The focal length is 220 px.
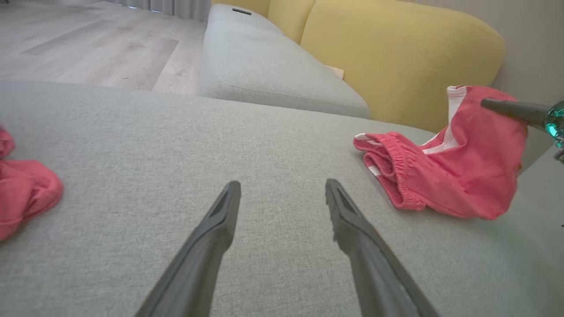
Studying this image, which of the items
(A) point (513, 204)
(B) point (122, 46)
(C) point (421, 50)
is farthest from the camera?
(B) point (122, 46)

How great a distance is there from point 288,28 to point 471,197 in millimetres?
1859

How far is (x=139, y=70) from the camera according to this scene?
4.215ft

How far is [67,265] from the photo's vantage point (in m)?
0.135

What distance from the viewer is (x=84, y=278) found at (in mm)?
132

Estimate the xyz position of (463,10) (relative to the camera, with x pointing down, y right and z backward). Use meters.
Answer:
(-0.623, 0.718, -0.803)

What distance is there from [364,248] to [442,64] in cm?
77.9

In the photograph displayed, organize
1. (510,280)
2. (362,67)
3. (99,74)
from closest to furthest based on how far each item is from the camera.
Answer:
(510,280) < (362,67) < (99,74)

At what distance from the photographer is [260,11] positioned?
238.9 centimetres

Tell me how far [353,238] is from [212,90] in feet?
1.997

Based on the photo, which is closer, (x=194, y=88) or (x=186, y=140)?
(x=186, y=140)

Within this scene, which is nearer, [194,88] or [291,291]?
[291,291]

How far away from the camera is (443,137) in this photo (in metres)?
0.306

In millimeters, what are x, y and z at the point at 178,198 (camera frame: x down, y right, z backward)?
(28, -94, -194)

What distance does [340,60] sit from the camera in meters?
1.038

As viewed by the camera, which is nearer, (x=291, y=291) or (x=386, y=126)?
(x=291, y=291)

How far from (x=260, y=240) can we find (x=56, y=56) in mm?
1744

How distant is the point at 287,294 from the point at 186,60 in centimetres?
189.8

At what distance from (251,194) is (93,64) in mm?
1569

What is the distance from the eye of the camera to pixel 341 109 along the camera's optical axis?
2.269 ft

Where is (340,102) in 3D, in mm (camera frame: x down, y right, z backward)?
(-211, 188, -690)

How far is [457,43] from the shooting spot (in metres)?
0.588

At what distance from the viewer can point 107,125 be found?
0.245 meters
